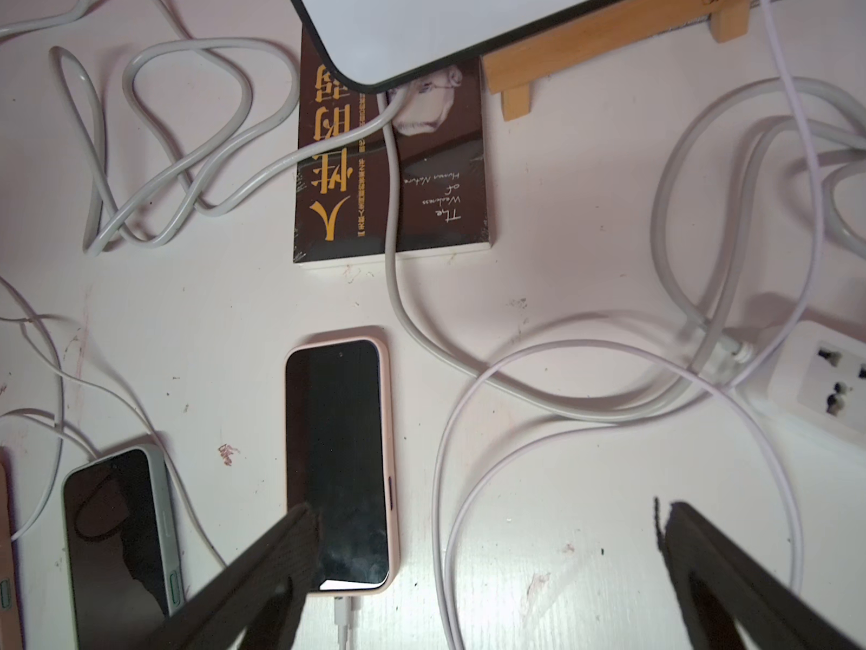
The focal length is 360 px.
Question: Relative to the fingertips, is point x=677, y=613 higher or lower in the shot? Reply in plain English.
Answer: Point x=677, y=613 is lower in the shot.

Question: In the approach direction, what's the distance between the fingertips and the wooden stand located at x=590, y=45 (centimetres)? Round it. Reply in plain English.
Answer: About 20 cm, forward only.

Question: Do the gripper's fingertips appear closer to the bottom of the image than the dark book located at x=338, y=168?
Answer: Yes.

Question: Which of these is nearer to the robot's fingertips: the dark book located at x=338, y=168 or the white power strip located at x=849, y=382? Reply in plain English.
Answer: The answer is the white power strip.

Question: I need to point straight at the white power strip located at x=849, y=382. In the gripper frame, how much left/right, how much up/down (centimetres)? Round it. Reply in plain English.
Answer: Move the gripper 18 cm right and 2 cm down.

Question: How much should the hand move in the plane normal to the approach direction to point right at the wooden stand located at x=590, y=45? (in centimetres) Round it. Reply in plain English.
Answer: The sideways and vertical offset from the gripper's axis to the wooden stand located at x=590, y=45 is 6 cm right and 13 cm up.

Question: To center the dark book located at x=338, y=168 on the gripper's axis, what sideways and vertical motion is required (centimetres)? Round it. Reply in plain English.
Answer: The in-plane displacement from the gripper axis to the dark book located at x=338, y=168 amounts to 11 cm left and 6 cm up.

